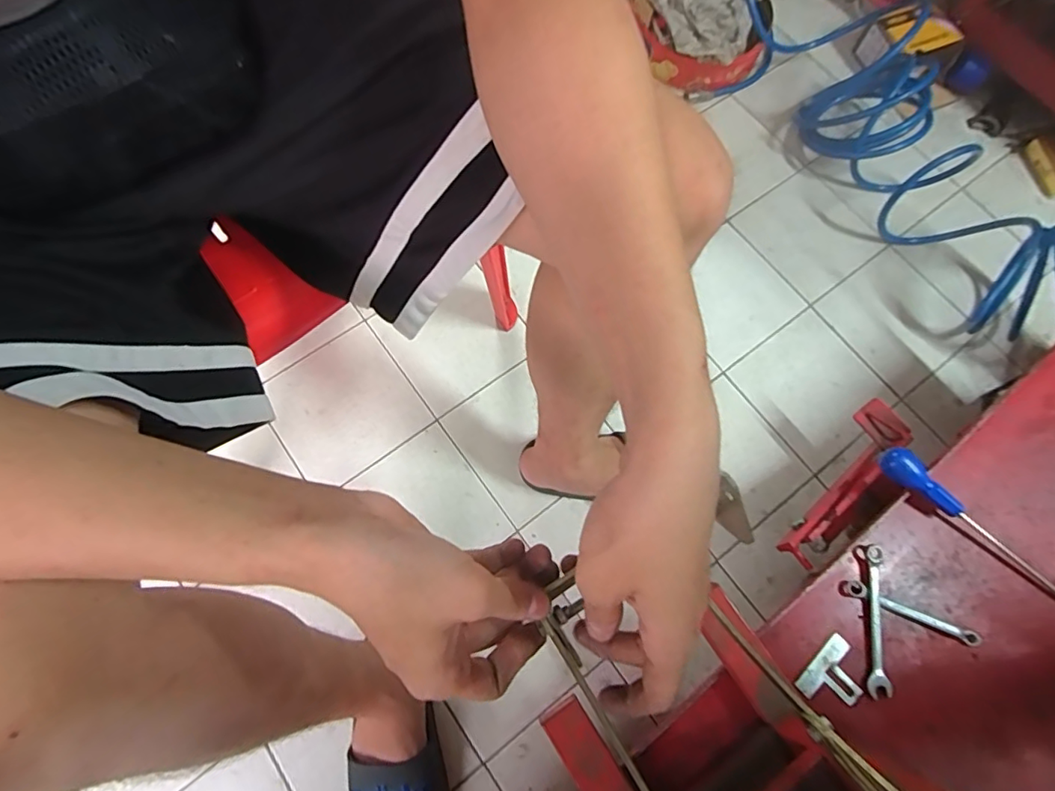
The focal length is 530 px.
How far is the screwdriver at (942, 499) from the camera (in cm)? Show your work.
Opposite edges: (892, 447), (1050, 593)
Physical size across the line of sight ≈ 22.6 cm
Apparent size = √((1050 − 892)² + (593 − 447)²) = 215 px
Distance = focal length × physical size ÷ apparent size = 530 × 22.6 ÷ 215 = 55.7 cm
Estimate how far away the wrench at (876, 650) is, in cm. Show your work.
Opposite edges: (878, 546), (880, 697)
Physical size across the line of sight ≈ 15.6 cm
Apparent size = √((880 − 878)² + (697 − 546)²) = 151 px
Distance = focal length × physical size ÷ apparent size = 530 × 15.6 ÷ 151 = 54.8 cm
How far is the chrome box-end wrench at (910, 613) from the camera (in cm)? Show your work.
Opposite edges: (840, 583), (981, 641)
Physical size across the line of sight ≈ 15.8 cm
Apparent size = √((981 − 840)² + (641 − 583)²) = 152 px
Distance = focal length × physical size ÷ apparent size = 530 × 15.8 ÷ 152 = 55.1 cm
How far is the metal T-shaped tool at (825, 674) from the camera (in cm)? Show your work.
Opposite edges: (850, 645), (808, 698)
Physical size across the line of sight ≈ 6.8 cm
Apparent size = √((850 − 808)² + (698 − 645)²) = 68 px
Distance = focal length × physical size ÷ apparent size = 530 × 6.8 ÷ 68 = 53.0 cm
